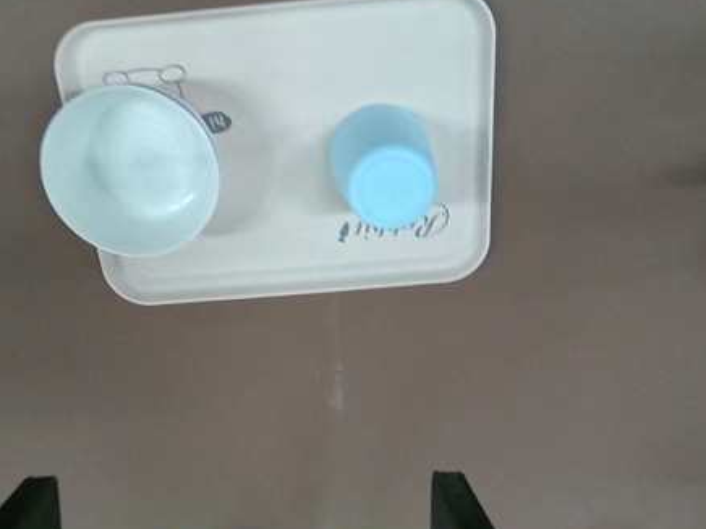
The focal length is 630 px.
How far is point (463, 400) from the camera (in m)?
0.56
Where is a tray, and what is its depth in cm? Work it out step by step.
Pixel: (274, 71)
Edge pixels: (270, 3), (300, 293)
Size in pixels = √((300 − 270)² + (293 − 3)²) = 292 px
Actual size ≈ 22.2 cm
Depth = focal length × actual size ÷ size in pixels = 630 × 22.2 ÷ 292 = 47.9 cm
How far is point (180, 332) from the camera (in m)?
0.54
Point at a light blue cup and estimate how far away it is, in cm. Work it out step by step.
Pixel: (382, 164)
Edge pixels: (335, 179), (429, 155)
Size in pixels = √((429 − 335)² + (179 − 155)²) = 97 px
Actual size ≈ 6.3 cm
Depth = focal length × actual size ÷ size in pixels = 630 × 6.3 ÷ 97 = 40.9 cm
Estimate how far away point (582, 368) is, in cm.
54.3
